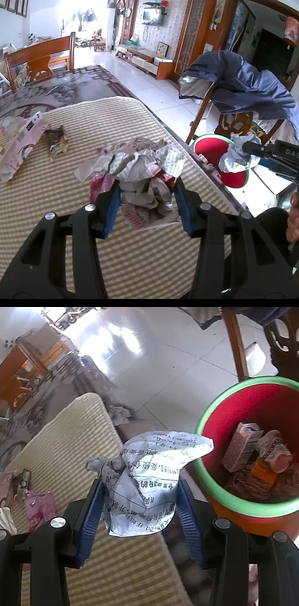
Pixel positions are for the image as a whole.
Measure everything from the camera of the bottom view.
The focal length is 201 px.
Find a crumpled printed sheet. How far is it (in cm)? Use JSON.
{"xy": [148, 480], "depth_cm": 10.8}
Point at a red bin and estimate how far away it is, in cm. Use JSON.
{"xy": [264, 508], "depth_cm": 20.3}
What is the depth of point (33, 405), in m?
0.641
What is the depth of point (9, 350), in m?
2.784
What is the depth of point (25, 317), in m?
2.695
